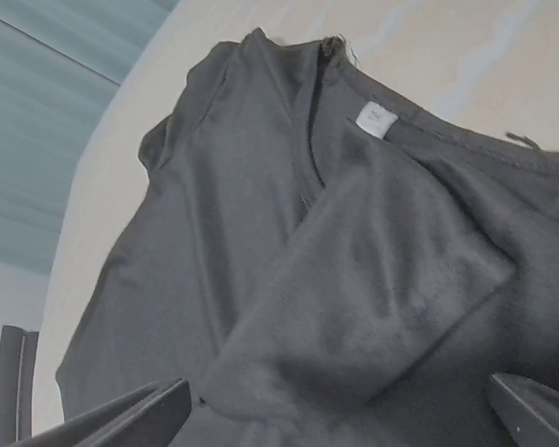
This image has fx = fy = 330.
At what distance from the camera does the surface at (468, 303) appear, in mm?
92 millimeters

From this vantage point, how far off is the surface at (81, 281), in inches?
21.3 inches

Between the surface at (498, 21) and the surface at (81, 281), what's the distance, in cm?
65.1 centimeters

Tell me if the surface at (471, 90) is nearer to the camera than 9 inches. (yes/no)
yes

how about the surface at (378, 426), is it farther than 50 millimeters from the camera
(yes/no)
yes

